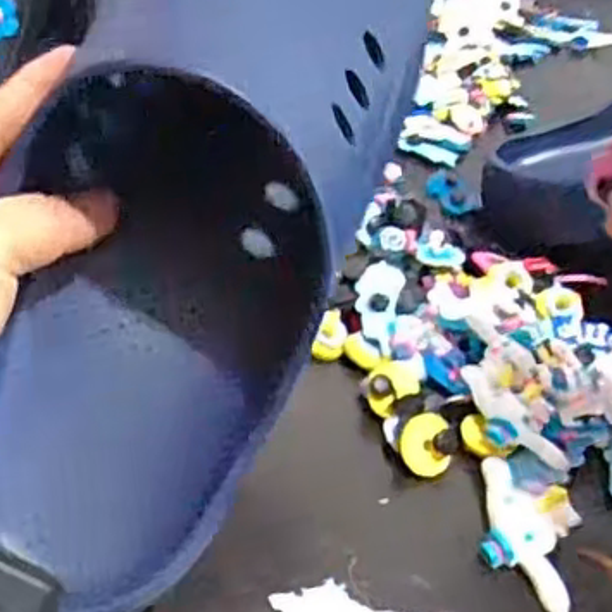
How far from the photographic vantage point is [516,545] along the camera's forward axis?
37.3 cm

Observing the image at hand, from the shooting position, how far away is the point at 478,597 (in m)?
0.361

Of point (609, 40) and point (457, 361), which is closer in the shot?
point (457, 361)

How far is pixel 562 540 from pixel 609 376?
95mm

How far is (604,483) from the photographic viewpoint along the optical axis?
0.415m

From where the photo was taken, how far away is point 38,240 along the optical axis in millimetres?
286

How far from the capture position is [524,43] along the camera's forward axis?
796mm

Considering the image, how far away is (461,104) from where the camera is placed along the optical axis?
26.47 inches

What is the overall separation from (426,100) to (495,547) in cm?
38.5

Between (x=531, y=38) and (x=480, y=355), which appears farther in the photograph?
(x=531, y=38)

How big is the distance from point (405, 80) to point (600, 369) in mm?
182

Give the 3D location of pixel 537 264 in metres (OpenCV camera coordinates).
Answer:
(0.124, -0.023, 0.529)

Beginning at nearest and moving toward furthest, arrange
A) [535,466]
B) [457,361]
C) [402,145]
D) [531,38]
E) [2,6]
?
1. [535,466]
2. [457,361]
3. [2,6]
4. [402,145]
5. [531,38]

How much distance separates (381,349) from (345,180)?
0.556ft

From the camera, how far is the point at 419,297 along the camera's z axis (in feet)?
1.576

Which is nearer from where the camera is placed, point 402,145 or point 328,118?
point 328,118

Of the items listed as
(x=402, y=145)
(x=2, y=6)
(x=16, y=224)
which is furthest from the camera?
(x=402, y=145)

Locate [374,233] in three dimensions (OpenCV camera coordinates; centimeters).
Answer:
(3.7, -4.0, 52.8)

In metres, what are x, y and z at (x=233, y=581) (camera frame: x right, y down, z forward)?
(-0.026, 0.097, 0.350)

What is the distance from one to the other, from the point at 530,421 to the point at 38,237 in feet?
0.743

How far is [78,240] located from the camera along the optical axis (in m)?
0.302

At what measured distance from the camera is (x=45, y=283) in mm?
319

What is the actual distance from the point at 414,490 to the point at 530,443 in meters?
0.052
